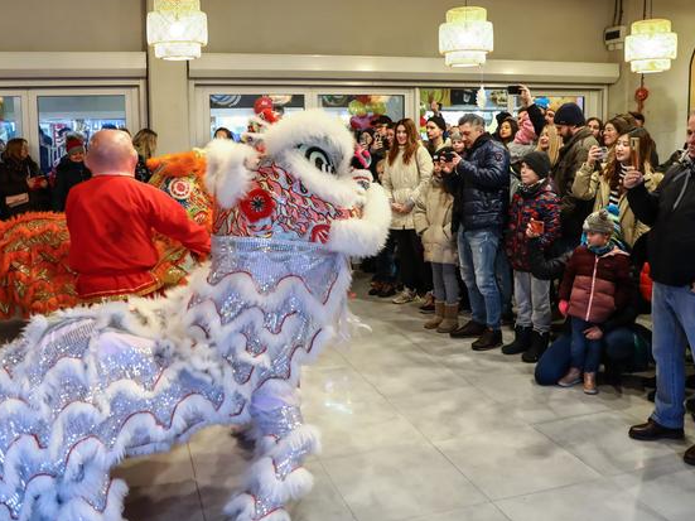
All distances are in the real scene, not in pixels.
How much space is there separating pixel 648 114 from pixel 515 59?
5.31 feet

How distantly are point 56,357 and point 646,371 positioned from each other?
3367 millimetres

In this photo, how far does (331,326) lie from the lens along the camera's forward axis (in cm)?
242

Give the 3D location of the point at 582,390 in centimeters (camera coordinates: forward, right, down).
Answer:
(398, 126, 70)

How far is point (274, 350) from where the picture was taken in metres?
2.30

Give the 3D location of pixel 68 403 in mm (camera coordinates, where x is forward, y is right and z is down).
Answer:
(2054, -790, 404)

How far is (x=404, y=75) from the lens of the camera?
779cm

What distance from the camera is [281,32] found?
759 cm

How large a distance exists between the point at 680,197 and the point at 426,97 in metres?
5.40

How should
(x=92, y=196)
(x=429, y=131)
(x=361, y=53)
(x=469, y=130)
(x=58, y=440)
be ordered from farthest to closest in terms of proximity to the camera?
(x=361, y=53)
(x=429, y=131)
(x=469, y=130)
(x=92, y=196)
(x=58, y=440)

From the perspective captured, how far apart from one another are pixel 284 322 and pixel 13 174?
202 inches

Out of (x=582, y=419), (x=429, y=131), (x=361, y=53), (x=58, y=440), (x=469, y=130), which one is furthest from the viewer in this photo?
(x=361, y=53)

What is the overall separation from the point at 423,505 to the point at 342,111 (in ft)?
19.3

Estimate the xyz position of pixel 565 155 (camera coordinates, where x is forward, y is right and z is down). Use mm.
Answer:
(5169, 1526, -733)

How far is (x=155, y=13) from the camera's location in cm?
542

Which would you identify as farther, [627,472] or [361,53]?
[361,53]

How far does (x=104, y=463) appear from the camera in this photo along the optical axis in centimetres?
207

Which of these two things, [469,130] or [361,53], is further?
[361,53]

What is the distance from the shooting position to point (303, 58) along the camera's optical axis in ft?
24.4

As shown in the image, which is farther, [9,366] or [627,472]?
[627,472]

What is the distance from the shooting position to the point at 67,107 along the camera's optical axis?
729 centimetres

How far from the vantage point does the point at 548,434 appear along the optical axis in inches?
134

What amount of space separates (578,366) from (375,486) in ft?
5.39
